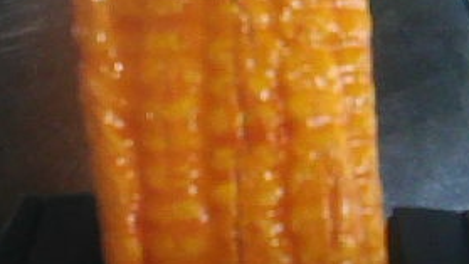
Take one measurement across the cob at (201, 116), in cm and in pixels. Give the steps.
True size: about 3.5 cm
Edges: (88, 124), (373, 104)
Size in the image = sqrt((373 - 88)^2 + (124 - 104)^2) = 286 px
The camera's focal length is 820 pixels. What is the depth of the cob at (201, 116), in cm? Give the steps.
Distance = focal length * true size / size in the image = 820 * 3.5 / 286 = 10.0 cm
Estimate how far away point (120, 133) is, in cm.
9.4
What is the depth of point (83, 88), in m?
0.098
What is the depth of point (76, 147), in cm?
15.3
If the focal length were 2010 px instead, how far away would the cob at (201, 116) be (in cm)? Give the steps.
Distance = focal length * true size / size in the image = 2010 * 3.5 / 286 = 24.6 cm
